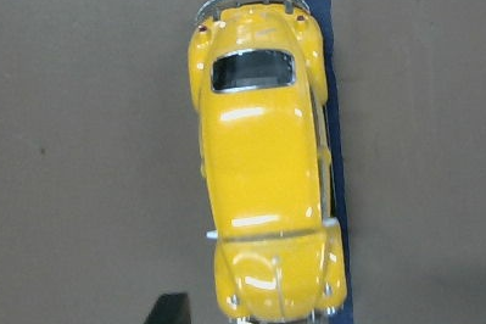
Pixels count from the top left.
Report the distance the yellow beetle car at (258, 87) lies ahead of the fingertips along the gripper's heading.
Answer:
2.2 centimetres
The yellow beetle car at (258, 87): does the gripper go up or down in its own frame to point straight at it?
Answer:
Up
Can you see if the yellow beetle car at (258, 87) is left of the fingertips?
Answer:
Yep
